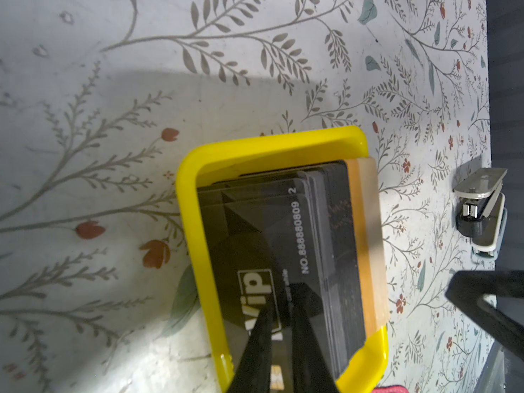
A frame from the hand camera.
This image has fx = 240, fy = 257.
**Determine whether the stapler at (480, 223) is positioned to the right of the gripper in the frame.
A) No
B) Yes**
B

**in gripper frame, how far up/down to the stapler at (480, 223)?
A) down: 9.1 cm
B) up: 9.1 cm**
A

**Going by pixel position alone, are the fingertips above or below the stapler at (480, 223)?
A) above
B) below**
B

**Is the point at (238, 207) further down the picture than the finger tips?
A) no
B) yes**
A

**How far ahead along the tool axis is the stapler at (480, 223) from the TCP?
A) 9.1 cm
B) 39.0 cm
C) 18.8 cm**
C

